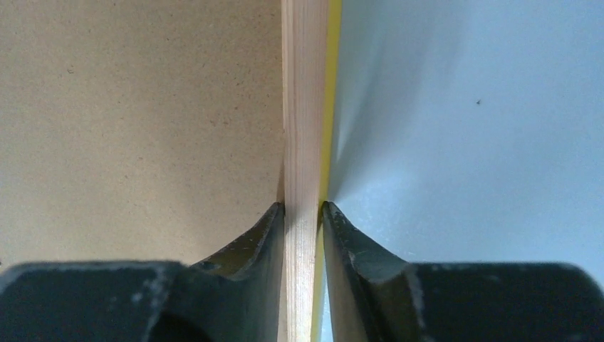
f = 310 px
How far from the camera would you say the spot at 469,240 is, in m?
Roughly 0.140 m from the viewpoint.
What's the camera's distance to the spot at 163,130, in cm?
15.6 cm or so.
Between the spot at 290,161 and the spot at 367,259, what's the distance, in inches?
Straight line: 2.2 in.
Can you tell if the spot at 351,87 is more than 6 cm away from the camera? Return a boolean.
True
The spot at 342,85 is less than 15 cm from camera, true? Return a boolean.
True
